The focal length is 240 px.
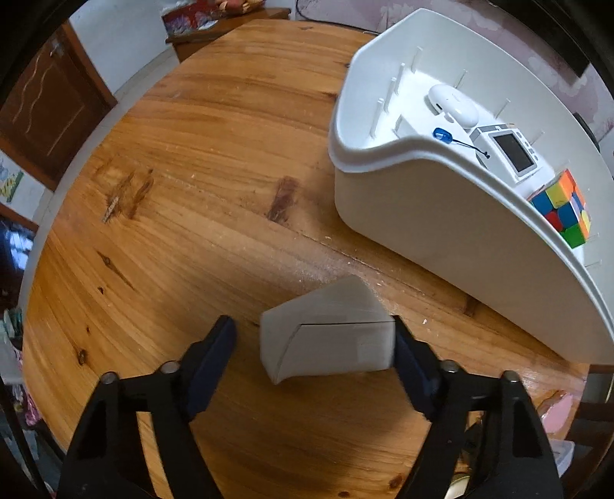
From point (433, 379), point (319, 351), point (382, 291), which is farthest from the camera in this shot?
point (382, 291)

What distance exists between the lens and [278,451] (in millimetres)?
98

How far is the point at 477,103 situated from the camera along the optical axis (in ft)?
0.556

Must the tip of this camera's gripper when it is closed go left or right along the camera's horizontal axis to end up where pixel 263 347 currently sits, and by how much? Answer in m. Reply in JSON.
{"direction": "left", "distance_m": 0.019}

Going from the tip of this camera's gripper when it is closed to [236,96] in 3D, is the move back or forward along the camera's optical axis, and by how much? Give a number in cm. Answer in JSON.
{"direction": "forward", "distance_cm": 3.2}

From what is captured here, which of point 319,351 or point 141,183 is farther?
point 141,183

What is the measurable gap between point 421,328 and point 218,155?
169 millimetres

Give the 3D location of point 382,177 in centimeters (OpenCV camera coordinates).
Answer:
(2.3, -2.5, 6.9)

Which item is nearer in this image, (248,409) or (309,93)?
(248,409)

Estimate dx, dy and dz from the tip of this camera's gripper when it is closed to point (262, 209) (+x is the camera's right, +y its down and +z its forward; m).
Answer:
(-0.026, -0.063, 0.003)

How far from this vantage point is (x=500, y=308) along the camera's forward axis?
0.347 ft

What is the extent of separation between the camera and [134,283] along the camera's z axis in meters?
0.121

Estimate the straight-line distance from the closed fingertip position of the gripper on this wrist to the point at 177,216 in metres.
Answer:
0.102

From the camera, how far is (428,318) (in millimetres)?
119

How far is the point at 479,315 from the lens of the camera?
0.118 m

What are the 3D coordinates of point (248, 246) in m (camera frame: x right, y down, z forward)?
(-0.033, -0.006, 0.128)

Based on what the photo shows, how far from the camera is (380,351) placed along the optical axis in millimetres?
91

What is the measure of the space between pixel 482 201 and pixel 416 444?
138 millimetres

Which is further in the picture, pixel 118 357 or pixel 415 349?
pixel 118 357

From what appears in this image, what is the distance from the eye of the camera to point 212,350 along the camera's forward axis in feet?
0.271

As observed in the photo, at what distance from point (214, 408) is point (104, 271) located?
120mm

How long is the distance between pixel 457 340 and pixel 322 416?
0.090m

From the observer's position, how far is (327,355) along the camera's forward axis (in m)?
0.090

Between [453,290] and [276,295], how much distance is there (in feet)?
0.345

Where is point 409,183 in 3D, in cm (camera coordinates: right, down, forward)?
(3.1, -2.2, 6.4)

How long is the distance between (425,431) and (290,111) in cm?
23.8

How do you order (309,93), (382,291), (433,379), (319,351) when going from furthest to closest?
(309,93)
(382,291)
(319,351)
(433,379)
